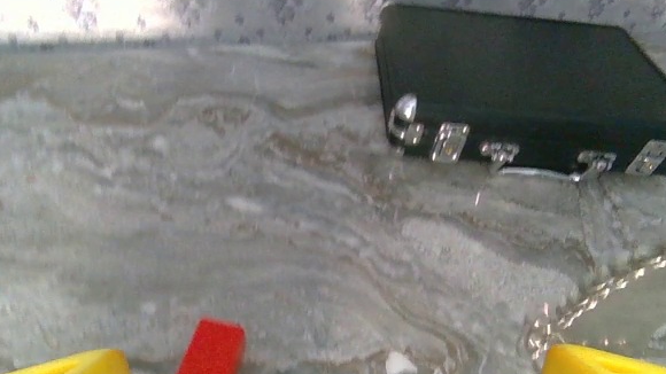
Depth of the plain red block from the viewer?

26.4 cm

is the plain red block more right than the gripper fingers
True or false?

false

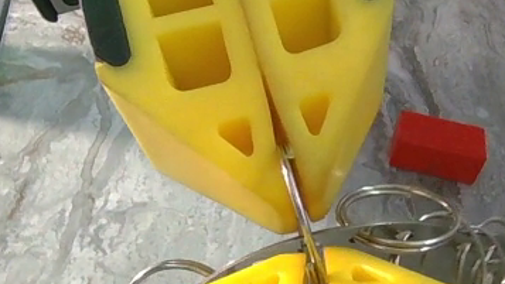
Depth of the red block from the viewer?

36.8 cm

is the red block more right than the gripper fingers
True or false?

true

